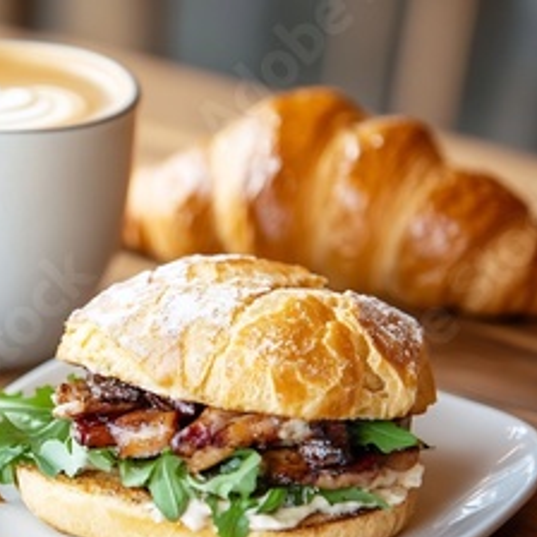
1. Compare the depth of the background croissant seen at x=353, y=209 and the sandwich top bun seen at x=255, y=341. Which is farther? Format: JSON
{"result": "background croissant"}
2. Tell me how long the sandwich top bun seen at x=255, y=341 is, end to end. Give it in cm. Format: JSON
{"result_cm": 9.8}
